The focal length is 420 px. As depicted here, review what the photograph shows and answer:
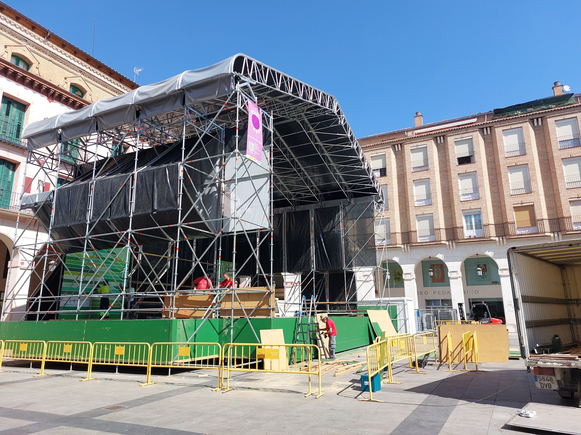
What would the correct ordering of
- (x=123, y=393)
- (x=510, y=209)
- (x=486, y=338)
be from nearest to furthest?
(x=123, y=393) → (x=486, y=338) → (x=510, y=209)

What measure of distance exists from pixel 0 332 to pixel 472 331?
17809 millimetres

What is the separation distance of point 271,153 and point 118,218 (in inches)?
263

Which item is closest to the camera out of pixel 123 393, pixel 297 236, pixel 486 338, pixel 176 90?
pixel 123 393

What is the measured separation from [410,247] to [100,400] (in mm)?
30809

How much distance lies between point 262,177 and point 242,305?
499 cm

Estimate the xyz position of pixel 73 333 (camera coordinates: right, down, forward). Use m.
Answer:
(-7.52, 4.04, 14.57)

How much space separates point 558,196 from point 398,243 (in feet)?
40.8

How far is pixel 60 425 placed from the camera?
6.57 metres

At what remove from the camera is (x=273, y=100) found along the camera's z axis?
1745 centimetres

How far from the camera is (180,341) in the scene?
12.8 m

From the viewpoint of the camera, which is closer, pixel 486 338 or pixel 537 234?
pixel 486 338

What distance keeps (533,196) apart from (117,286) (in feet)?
99.4

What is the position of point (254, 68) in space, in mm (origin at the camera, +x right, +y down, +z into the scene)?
(-1347, -5516, 15547)

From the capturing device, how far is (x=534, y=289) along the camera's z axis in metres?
8.99

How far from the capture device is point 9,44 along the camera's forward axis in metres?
22.6

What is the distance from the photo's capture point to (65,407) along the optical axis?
7848 millimetres

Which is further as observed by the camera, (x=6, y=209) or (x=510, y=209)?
(x=510, y=209)

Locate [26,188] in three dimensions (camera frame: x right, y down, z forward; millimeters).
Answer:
(-12582, -1369, 20016)

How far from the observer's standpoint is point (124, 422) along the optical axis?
671cm

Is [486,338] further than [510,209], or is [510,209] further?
[510,209]

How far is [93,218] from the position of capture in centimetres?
1742

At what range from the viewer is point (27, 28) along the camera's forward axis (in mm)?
23766
